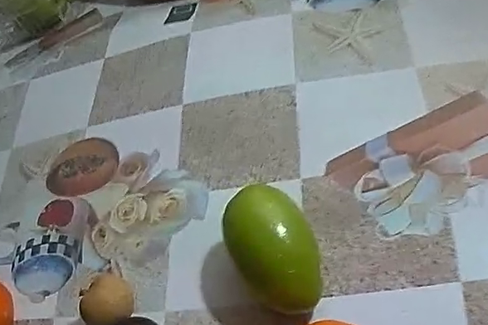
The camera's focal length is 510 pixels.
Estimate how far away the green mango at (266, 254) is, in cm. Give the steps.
Actual size ≈ 3.3 cm
Edge pixels: (239, 271), (311, 229)
Size in pixels = √((311 - 239)² + (271 - 229)²) = 83 px
Distance = focal length × actual size / size in pixels = 510 × 3.3 / 83 = 20.3 cm
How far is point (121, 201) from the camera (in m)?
0.268
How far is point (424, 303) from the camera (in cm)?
20.6
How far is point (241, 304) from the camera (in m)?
0.225
